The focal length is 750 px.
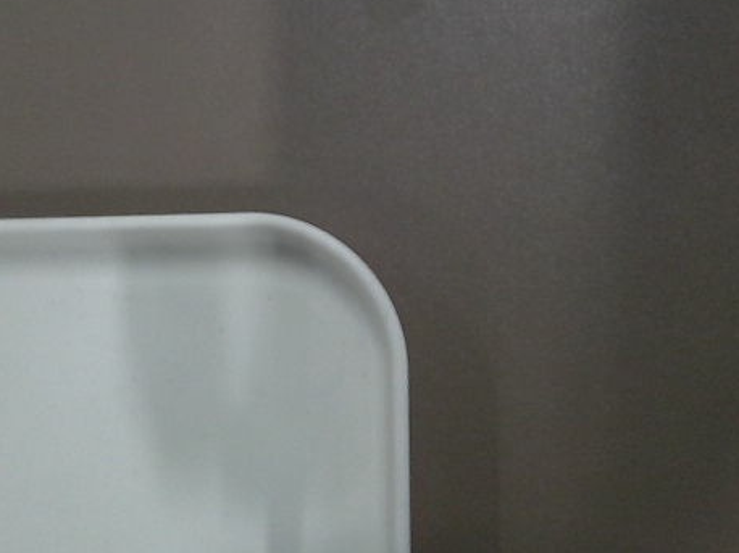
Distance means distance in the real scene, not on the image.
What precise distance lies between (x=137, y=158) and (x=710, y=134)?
0.136 m

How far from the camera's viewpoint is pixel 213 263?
0.585 feet

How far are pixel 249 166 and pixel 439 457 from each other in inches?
3.27

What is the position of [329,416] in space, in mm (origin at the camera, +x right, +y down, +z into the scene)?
(-9, 33, 175)

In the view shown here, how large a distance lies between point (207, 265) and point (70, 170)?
0.045m

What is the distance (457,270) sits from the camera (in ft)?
0.575

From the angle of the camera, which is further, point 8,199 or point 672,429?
point 8,199

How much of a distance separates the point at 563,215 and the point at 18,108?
0.456ft

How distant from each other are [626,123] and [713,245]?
34mm

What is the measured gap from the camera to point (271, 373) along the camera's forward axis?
0.177 m

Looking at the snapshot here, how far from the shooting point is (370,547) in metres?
0.174

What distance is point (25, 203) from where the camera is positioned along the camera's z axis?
190 mm

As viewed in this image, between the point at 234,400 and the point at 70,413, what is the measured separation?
4.2 centimetres

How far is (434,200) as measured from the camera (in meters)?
0.175

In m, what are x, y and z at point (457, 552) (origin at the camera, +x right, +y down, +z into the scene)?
(0.020, 0.064, 0.177)

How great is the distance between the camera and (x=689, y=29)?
16.6 centimetres

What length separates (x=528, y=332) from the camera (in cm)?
17.4

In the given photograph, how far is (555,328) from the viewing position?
17.3cm

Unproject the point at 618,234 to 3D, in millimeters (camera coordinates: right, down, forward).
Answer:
(57, -10, 170)
